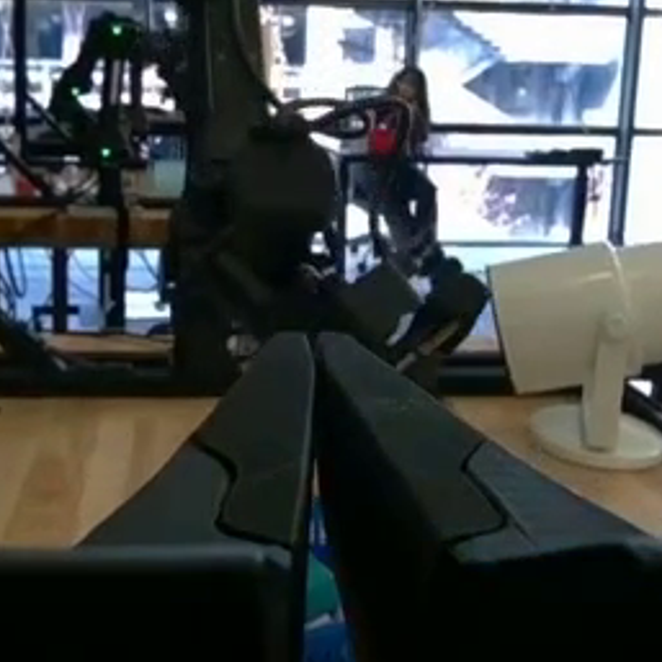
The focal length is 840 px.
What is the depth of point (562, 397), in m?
0.755
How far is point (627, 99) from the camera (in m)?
4.091
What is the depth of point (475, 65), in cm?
409.6
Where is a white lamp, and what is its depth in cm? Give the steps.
Position in the image: (604, 310)
Edge pixels: (589, 245), (636, 466)
Size in the image = √((636 − 589)² + (466 − 245)²) = 226 px
Physical size ≈ 16.7 cm
Distance = focal length × physical size ÷ size in the image = 840 × 16.7 ÷ 226 = 62.1 cm
